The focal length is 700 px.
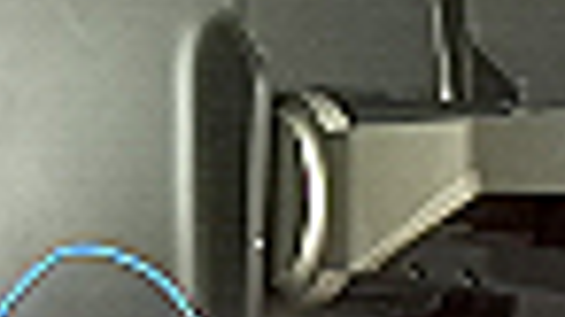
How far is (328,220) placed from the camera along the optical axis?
0.36 meters

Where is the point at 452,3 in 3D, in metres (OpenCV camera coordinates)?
(0.136, -0.124, 0.560)

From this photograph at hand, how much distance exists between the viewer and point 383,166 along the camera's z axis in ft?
1.11

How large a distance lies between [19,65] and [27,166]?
5.9 cm

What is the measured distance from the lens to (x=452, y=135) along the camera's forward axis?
0.31 metres

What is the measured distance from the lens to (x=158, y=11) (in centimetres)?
43.3

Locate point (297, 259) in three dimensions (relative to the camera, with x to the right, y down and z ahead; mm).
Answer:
(8, 54, 377)

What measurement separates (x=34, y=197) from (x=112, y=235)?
0.05 m

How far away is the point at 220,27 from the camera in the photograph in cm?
44.2

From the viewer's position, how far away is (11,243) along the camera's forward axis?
0.37 metres

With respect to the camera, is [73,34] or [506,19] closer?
[73,34]

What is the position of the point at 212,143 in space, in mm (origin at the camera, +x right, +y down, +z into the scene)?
(-42, -9, 419)

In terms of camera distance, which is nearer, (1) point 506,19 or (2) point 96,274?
(2) point 96,274

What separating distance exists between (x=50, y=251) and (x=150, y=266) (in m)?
0.06

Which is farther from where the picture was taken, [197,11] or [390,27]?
[390,27]

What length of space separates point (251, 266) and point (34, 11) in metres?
0.20

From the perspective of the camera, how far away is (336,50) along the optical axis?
52.7 centimetres

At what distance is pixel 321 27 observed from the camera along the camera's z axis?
52.6 cm

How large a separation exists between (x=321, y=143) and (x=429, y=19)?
24.3cm

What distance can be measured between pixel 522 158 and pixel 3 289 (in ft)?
0.88

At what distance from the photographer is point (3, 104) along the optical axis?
383 mm
